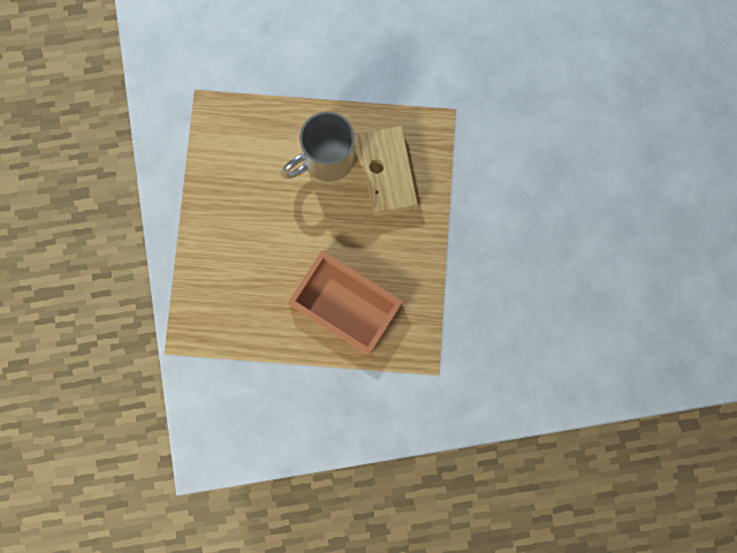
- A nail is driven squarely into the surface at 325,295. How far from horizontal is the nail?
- 90 degrees
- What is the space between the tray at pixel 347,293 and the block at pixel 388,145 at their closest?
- 8 centimeters
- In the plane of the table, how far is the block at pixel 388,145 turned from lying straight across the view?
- 79 degrees
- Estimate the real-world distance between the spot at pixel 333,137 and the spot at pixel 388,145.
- 8 centimeters
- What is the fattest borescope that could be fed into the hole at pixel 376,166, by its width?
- 2 centimeters
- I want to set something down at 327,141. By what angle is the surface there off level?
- 1 degree
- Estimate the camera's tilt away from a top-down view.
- 9 degrees
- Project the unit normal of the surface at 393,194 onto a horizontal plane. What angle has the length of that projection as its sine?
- 0 degrees
